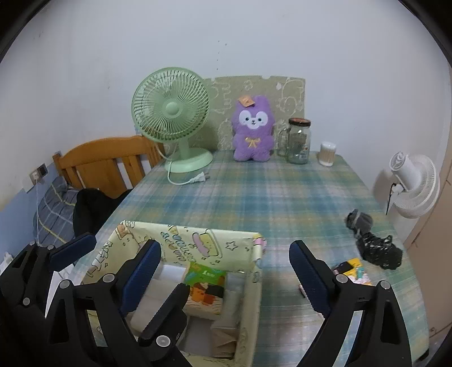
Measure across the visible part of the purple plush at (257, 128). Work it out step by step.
Actual size ≈ 13.0 cm
Edges: (232, 128), (273, 129)
Size in the image = sqrt((273 - 232)^2 + (129 - 128)^2) = 41 px
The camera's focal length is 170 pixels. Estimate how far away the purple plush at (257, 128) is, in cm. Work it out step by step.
Depth = focal length * actual size / size in the image = 170 * 13.0 / 41 = 53.9 cm
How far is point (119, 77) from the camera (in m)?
0.508
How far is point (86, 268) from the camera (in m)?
0.249
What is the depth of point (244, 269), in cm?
22.2
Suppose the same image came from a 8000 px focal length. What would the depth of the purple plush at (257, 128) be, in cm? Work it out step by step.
Depth = focal length * actual size / size in the image = 8000 * 13.0 / 41 = 2536.6 cm
